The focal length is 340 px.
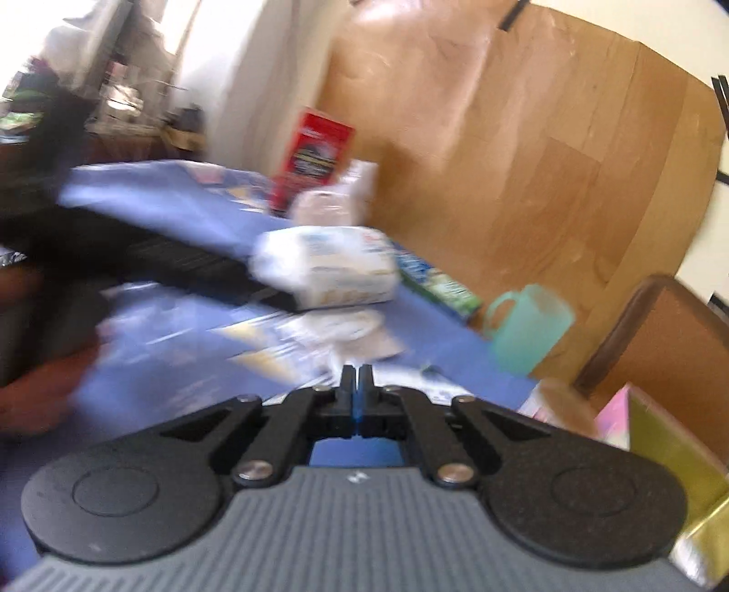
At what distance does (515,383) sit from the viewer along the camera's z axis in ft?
1.207

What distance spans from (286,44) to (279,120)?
0.205 meters

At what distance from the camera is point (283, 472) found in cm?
5.5

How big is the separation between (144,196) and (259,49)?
0.484 m

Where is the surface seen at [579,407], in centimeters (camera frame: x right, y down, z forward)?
(21.2, 10.9, 25.5)

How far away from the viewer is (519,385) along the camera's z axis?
36.4 cm

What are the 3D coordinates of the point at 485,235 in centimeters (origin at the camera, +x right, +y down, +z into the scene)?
(20.9, -9.0, 50.9)

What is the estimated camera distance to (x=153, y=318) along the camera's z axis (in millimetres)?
235

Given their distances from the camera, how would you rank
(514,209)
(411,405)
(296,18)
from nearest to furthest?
1. (411,405)
2. (514,209)
3. (296,18)

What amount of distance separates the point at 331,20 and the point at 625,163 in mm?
699

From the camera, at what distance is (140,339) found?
211 mm

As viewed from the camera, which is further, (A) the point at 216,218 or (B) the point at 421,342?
(A) the point at 216,218

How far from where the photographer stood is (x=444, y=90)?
50.5 centimetres

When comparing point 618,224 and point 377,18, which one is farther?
point 377,18

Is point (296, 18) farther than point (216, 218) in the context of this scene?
Yes

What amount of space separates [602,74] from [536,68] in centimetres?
11.2

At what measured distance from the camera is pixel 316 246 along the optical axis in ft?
1.121

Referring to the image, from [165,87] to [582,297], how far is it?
98.6 cm

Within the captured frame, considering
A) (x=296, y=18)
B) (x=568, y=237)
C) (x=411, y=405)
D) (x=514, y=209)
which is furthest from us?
(x=296, y=18)

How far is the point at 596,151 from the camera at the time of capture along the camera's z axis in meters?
0.367

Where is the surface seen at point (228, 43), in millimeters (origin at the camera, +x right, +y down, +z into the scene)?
(-310, -614, 633)

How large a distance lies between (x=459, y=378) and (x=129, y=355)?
30.0 centimetres

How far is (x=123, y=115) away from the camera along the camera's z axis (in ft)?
1.817
